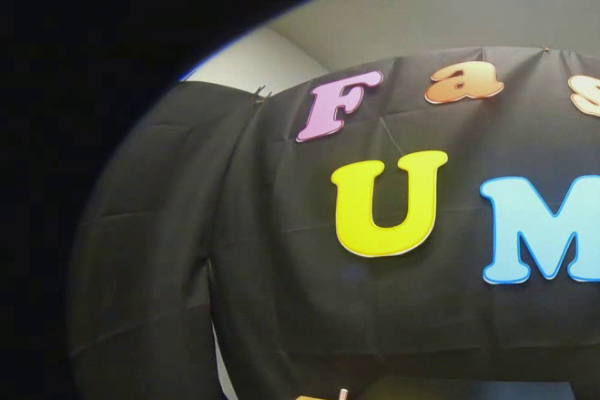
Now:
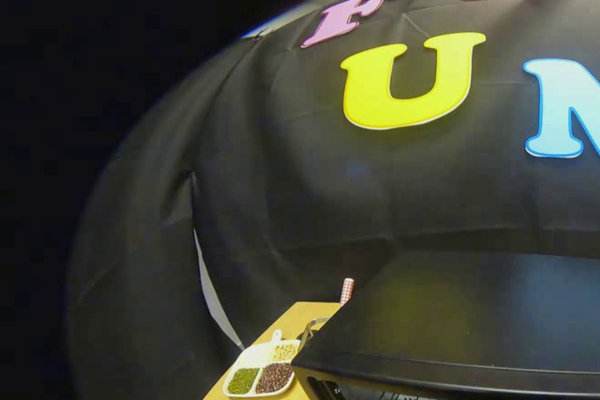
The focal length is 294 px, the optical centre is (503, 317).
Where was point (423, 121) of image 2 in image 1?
[400, 252]
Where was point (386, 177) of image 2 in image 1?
[372, 301]
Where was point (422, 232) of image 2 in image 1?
[403, 349]
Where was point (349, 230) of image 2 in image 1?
[344, 342]
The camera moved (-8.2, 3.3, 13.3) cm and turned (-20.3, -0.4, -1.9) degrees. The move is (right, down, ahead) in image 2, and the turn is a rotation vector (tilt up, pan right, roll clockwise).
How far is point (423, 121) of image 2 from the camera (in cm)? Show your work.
Match in image 1: (400, 252)
Lens distortion: too large to triangulate
Estimated depth ~ 43.2 cm
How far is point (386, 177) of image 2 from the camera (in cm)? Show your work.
Match in image 1: (372, 301)
Lens distortion: too large to triangulate
Estimated depth ~ 49.8 cm
